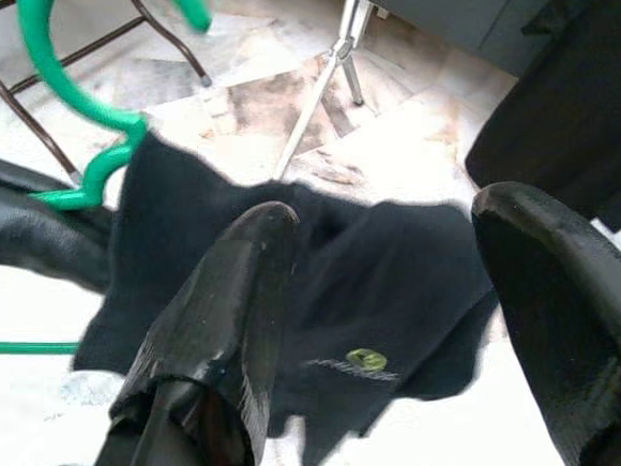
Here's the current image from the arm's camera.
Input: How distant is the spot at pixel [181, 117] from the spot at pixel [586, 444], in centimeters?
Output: 119.4
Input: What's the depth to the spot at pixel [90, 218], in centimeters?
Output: 13.9
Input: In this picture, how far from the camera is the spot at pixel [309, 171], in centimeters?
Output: 113.8
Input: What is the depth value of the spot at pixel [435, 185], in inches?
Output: 47.1
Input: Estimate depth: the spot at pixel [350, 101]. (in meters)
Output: 1.307
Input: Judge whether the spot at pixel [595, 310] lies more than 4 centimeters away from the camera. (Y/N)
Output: Y
